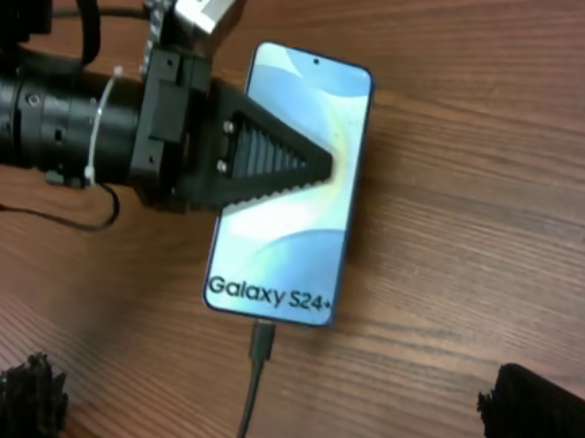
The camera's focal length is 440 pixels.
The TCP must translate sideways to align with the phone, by 0.3 cm to the left.
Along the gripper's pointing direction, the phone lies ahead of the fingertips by 14.8 cm.
